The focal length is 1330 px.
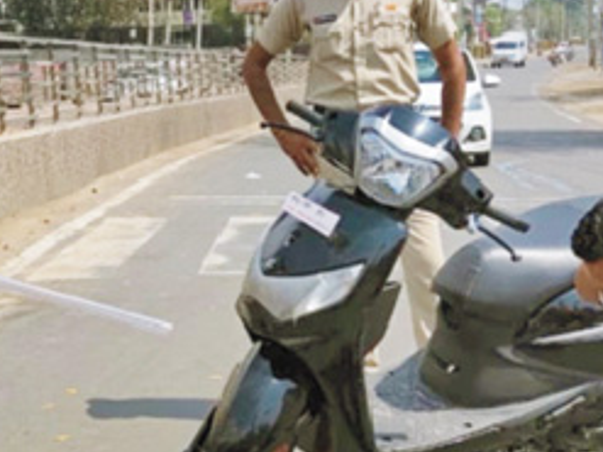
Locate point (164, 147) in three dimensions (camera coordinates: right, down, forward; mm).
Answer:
(-2089, -1192, 20221)

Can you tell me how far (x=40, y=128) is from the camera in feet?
44.7

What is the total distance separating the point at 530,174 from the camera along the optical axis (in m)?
15.4

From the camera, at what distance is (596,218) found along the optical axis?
2937 mm

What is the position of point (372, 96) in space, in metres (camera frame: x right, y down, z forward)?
(0.27, -0.49, 5.02)

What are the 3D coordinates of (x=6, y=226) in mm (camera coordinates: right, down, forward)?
(-2475, 0, 11037)

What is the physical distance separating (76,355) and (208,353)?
0.65 meters

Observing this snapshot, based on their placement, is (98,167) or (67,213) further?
(98,167)

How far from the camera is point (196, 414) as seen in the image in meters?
5.37

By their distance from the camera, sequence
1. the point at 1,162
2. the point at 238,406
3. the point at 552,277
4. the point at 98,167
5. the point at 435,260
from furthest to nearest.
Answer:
1. the point at 98,167
2. the point at 1,162
3. the point at 435,260
4. the point at 552,277
5. the point at 238,406

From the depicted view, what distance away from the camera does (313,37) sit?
5.09 m

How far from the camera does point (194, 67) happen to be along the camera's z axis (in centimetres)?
2496

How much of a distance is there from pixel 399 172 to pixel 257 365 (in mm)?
654

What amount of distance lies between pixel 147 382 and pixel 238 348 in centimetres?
74

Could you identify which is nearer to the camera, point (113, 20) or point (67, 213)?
point (67, 213)

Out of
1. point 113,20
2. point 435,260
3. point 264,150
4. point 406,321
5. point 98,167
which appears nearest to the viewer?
point 435,260

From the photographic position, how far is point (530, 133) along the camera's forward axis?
79.1 ft

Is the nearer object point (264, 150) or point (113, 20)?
point (264, 150)

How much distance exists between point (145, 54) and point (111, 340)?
14415 millimetres

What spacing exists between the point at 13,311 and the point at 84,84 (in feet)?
29.2

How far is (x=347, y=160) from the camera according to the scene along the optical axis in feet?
12.1

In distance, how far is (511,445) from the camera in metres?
4.04

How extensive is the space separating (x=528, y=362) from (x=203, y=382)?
82.1 inches
